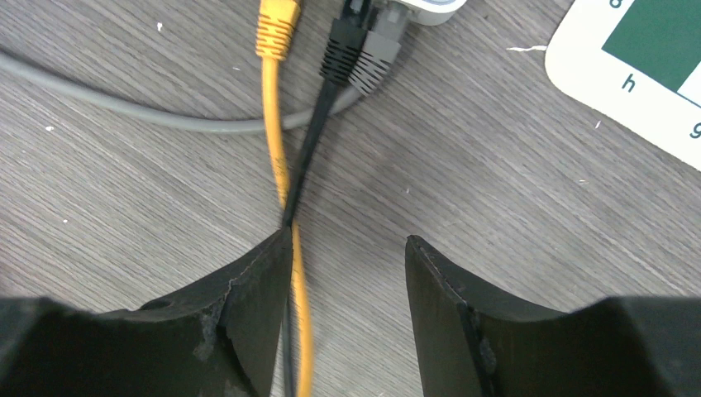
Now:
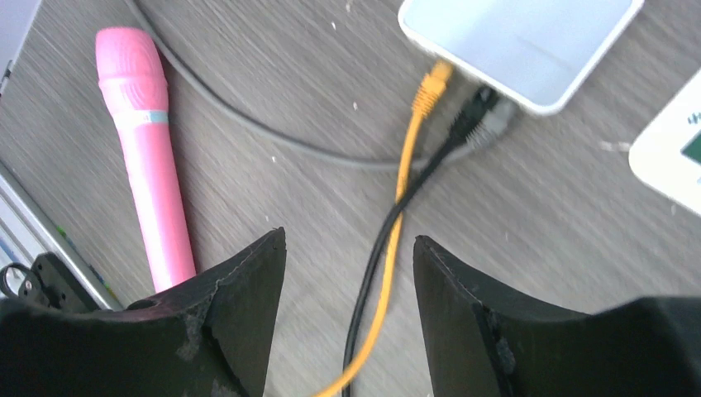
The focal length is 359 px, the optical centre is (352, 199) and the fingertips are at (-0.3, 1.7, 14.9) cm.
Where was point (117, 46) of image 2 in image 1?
out of view
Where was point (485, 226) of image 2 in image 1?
[381, 184]
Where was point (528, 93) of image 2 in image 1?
out of view
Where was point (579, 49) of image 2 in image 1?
out of view
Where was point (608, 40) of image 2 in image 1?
out of view
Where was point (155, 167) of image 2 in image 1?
out of view
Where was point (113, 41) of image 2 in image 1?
out of view
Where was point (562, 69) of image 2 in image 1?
out of view
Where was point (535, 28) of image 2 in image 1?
out of view
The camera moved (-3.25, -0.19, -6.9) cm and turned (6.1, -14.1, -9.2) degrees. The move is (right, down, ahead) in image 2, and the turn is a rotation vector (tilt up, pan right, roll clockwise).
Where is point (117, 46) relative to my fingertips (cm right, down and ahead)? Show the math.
In image 1: out of view, so can't triangulate
Depth ≈ 24.5 cm
Right of the camera ≈ -16.3 cm
Down from the camera ≈ -10.6 cm
From the fingertips = (right, down, depth) − fingertips = (-16.3, -10.6, 24.5) − (-0.3, 1.7, 14.9) = (-16.0, -12.3, 9.6) cm
Between the fingers? no
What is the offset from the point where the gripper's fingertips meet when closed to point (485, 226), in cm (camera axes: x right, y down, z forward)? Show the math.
In image 1: (381, 184)
Lens distortion: small, but the parallax is too slight for a reliable depth
Depth ≈ 22.4 cm
Right of the camera = (x − centre x) × depth / focal length = (485 − 352) × 22.4 / 359 = 8.3 cm
Down from the camera = (y − centre y) × depth / focal length = (226 − 199) × 22.4 / 359 = 1.7 cm
From the fingertips = (right, down, depth) − fingertips = (8.3, 1.7, 22.4) − (-0.3, 1.7, 14.9) = (8.6, 0.0, 7.5) cm
Between the fingers? no
